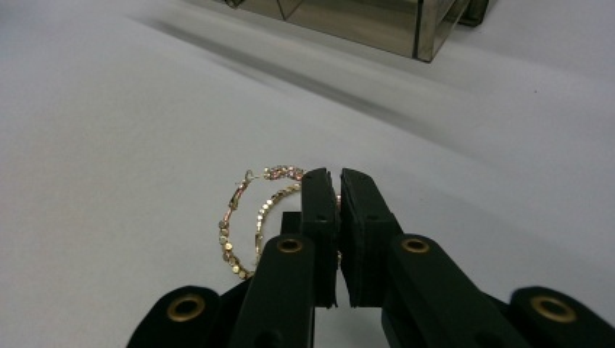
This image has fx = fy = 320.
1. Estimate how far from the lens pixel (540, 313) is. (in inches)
Maybe 2.0 inches.
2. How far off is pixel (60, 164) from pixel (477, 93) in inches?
Approximately 9.6 inches.
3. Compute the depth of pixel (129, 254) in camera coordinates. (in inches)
Approximately 6.0 inches.
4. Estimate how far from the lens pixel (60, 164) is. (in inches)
I'd say 7.6 inches.
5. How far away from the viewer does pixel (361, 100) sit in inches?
Its depth is about 6.8 inches.
